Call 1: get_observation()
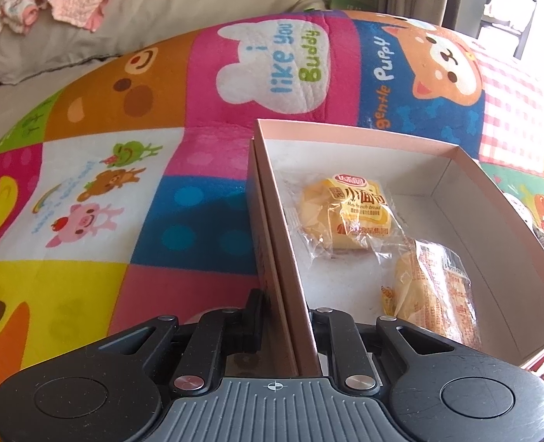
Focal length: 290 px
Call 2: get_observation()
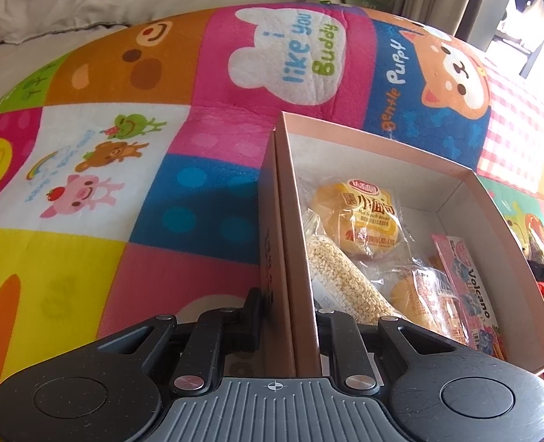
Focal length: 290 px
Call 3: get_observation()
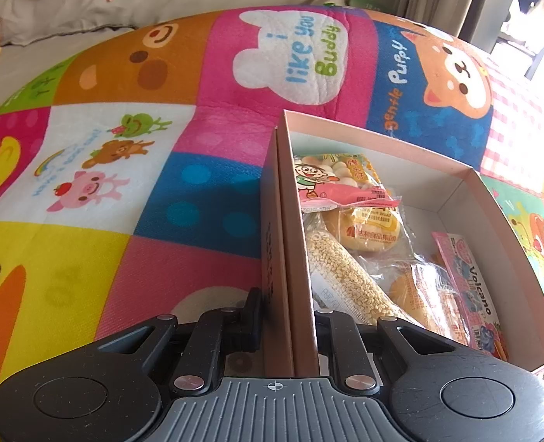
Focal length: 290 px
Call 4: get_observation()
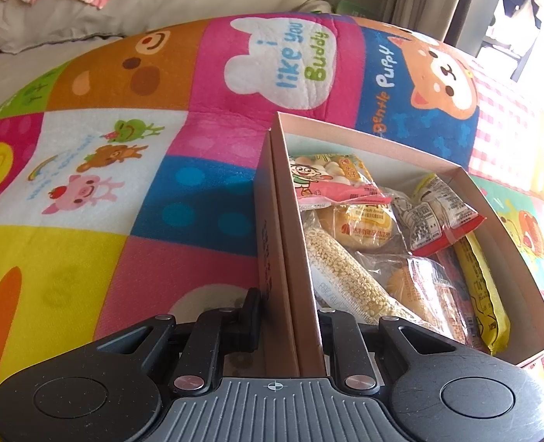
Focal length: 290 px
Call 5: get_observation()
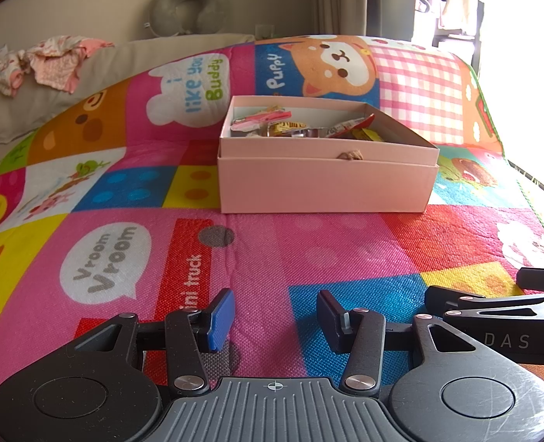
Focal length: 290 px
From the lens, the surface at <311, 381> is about 6 cm away.
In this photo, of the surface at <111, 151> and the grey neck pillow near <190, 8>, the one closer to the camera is the surface at <111, 151>.
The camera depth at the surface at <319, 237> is 23 cm.
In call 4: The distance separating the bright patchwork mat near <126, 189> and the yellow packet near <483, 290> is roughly 28 cm.
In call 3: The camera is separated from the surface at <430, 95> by 31 cm.
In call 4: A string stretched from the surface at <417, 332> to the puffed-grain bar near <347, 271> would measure 7 cm.
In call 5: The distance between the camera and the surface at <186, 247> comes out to 20 cm.
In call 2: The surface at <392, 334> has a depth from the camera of 8 cm.
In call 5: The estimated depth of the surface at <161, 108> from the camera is 38 cm.
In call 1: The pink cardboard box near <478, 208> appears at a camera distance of 20 cm.
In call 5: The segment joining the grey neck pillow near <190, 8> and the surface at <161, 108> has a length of 87 cm.
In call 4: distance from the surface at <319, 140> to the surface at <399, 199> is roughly 9 cm
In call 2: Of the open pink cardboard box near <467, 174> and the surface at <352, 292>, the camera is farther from the open pink cardboard box near <467, 174>.
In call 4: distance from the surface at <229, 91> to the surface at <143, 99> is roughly 10 cm
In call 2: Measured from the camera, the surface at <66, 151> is 24 cm away.
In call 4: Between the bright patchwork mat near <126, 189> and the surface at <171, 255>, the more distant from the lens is the bright patchwork mat near <126, 189>.
